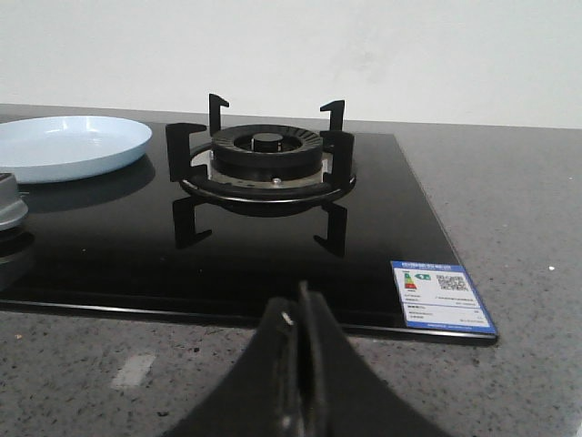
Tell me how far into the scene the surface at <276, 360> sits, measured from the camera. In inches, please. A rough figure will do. about 3 in
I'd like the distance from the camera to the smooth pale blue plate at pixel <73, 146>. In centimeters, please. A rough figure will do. about 50 cm
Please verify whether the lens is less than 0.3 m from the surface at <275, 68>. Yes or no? no
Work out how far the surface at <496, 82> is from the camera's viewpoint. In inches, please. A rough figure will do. about 26 in
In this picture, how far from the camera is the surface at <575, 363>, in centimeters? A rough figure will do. about 23 cm
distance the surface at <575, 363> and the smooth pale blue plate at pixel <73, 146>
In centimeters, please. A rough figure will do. about 49 cm
